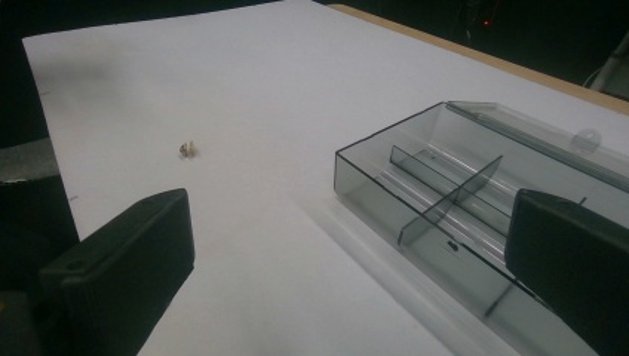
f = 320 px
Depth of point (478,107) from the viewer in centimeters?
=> 32.9 cm.
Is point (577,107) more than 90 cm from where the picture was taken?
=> No.
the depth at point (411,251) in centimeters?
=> 19.5 cm.
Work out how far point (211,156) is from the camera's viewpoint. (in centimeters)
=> 27.4 cm.
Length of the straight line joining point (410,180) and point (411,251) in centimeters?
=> 7.0 cm.
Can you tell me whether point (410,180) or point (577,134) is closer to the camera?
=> Point (410,180).
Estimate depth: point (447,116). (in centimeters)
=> 27.0 cm.
